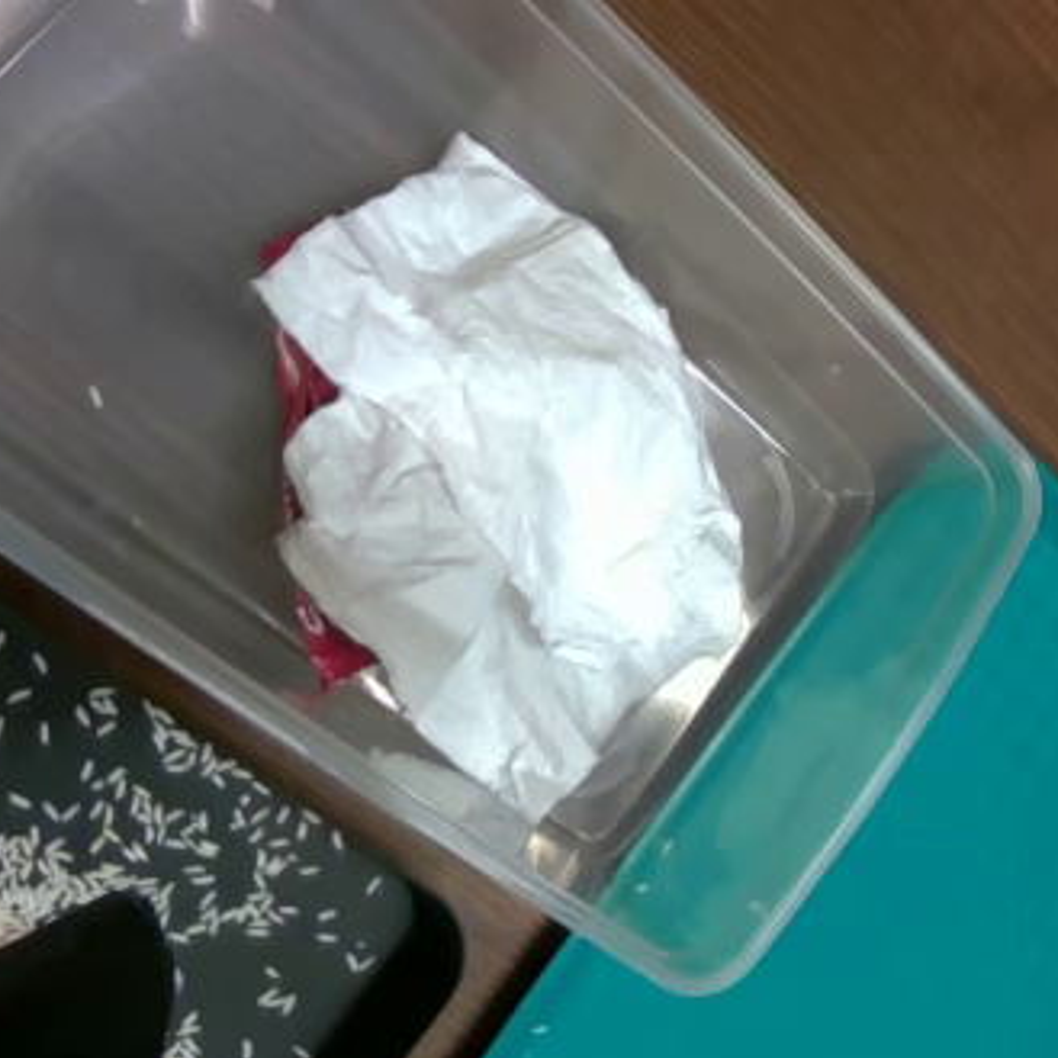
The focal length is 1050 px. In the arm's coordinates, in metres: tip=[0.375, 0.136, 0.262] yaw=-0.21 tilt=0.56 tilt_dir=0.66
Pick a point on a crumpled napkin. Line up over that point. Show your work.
Crumpled napkin: at (509, 467)
Where the gripper would land: (381, 670)
Error right in the picture ≈ 0.035 m
Error up in the picture ≈ 0.058 m
Picture right, in the arm's axes = (cos(yaw), sin(yaw)) = (cos(-0.21), sin(-0.21)) = (0.978, -0.208)
Picture up, in the arm's axes = (-sin(yaw), cos(yaw)) = (0.208, 0.978)
Move = error right · picture right + error up · picture up = 0.035 · (0.978, -0.208) + 0.058 · (0.208, 0.978) = (0.046, 0.049) m
Target = tip + move = (0.375, 0.136) + (0.046, 0.049) = (0.421, 0.185) m
Length of the move = √(0.046² + 0.049²) = 0.067 m
Lined up to begin with (within 0.02 m)? 0.067 ≥ 0.02, so no
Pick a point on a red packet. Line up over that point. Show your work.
Red packet: at (307, 612)
Where the gripper would land: (381, 670)
Error right in the picture ≈ -0.020 m
Error up in the picture ≈ 0.016 m
Picture right, in the arm's axes = (cos(yaw), sin(yaw)) = (cos(-0.21), sin(-0.21)) = (0.978, -0.208)
Picture up, in the arm's axes = (-sin(yaw), cos(yaw)) = (0.208, 0.978)
Move = error right · picture right + error up · picture up = -0.020 · (0.978, -0.208) + 0.016 · (0.208, 0.978) = (-0.016, 0.020) m
Target = tip + move = (0.375, 0.136) + (-0.016, 0.020) = (0.359, 0.156) m
Length of the move = √((-0.016)² + 0.020²) = 0.026 m
Lined up to begin with (within 0.02 m)? 0.026 ≥ 0.02, so no
